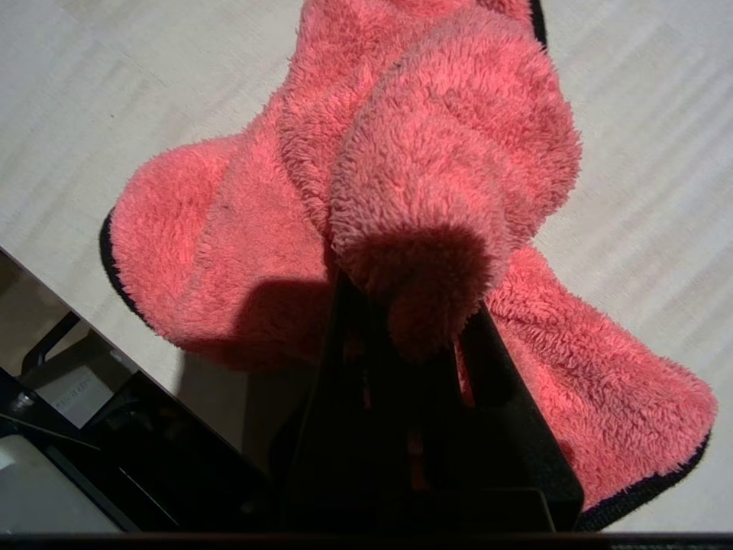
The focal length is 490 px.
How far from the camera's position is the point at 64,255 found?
0.153m

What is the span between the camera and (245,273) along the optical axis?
4.94 inches

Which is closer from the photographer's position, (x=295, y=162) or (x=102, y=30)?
(x=295, y=162)

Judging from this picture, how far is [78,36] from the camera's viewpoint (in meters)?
0.157

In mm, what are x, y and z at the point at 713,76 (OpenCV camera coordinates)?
(123, -71, 174)

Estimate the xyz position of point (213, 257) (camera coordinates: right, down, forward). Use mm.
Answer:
(-39, -5, 125)

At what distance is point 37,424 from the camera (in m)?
0.276

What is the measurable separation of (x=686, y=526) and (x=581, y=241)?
3.89 inches

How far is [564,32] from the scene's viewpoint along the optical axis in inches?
6.80

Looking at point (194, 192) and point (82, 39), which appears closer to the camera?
point (194, 192)

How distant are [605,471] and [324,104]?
0.110 m

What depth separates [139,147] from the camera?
15.7cm

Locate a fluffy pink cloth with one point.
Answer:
(424,152)

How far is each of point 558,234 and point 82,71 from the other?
16.5 centimetres

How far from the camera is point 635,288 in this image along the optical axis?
0.164 metres

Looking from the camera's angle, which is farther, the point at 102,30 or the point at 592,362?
the point at 102,30

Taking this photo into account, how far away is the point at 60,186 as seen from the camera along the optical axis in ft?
0.507

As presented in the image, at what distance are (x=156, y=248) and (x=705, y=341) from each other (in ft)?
0.572
